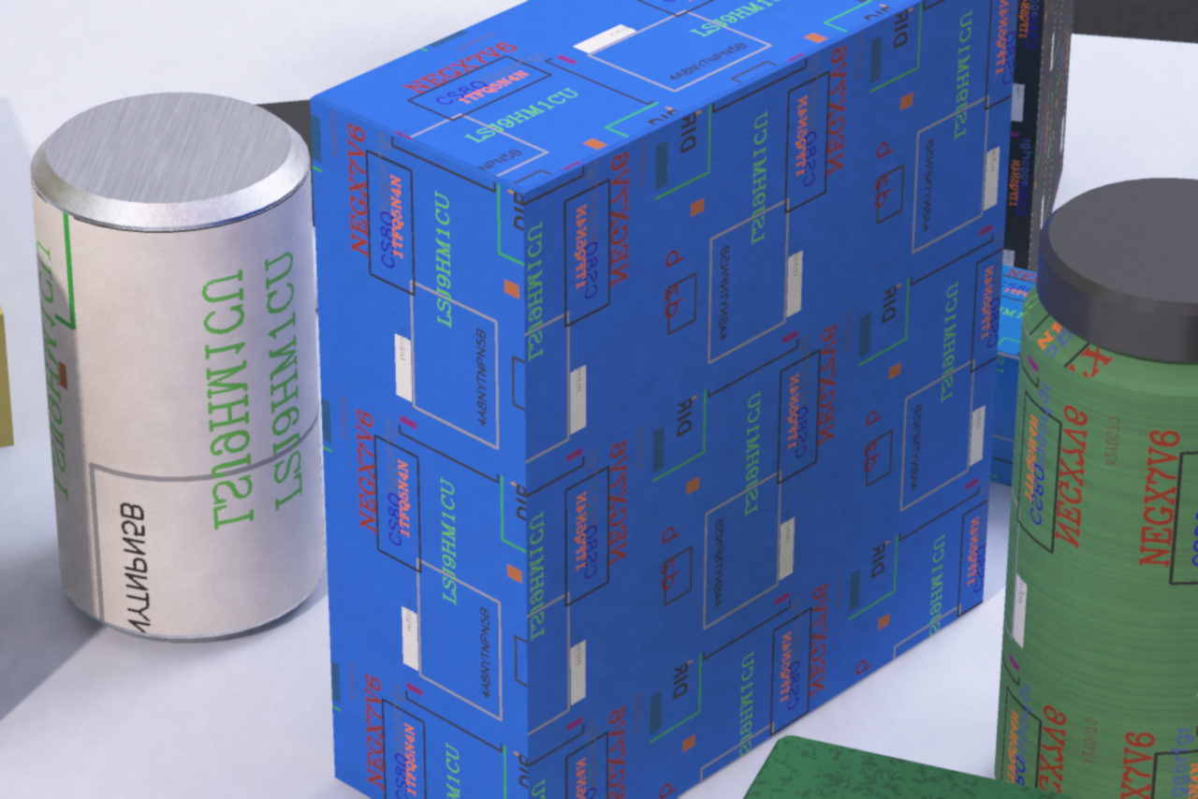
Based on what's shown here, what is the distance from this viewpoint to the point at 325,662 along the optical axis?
102.8 centimetres

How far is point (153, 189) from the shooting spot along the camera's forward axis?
3.212 feet

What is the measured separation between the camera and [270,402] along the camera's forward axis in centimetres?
100.7

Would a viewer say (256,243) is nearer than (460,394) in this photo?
No

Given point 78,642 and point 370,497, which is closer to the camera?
point 370,497

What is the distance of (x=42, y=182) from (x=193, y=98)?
0.166 ft

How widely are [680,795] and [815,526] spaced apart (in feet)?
0.230

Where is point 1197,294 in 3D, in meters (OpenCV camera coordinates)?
(0.126, -0.022, 0.884)

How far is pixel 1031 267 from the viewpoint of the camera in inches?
46.28

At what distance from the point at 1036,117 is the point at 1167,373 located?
261 mm

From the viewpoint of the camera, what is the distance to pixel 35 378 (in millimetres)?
1146

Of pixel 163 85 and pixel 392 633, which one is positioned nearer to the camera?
pixel 392 633

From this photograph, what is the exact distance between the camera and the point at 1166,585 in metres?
0.911

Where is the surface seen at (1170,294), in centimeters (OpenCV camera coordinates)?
(12.0, -2.2, 88.4)

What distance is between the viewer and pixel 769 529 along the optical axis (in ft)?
3.175

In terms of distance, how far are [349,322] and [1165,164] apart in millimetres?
411

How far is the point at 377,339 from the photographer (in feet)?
2.987

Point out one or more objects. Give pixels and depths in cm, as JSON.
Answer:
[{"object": "can", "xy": [181, 364], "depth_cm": 99.0}]
